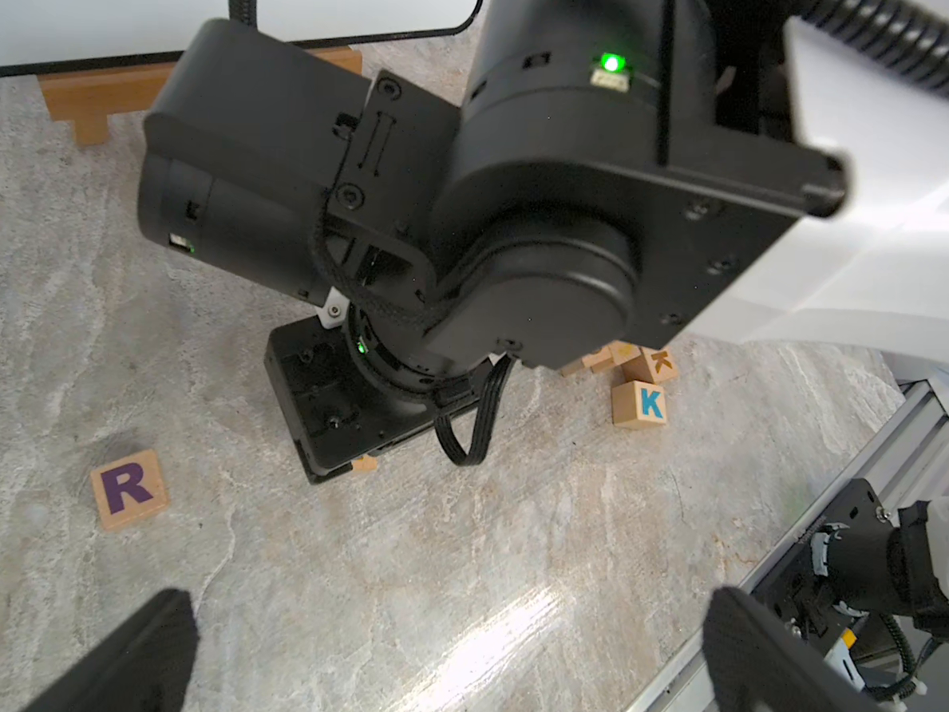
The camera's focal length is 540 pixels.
To avoid the wooden stand at (84, 97), the gripper should sidestep right.
Vertical direction in the photo, the block at (126, 483) to the wooden stand at (84, 97): up.
For it to be horizontally centred in the picture, the block at (126, 483) would have to travel to the right.
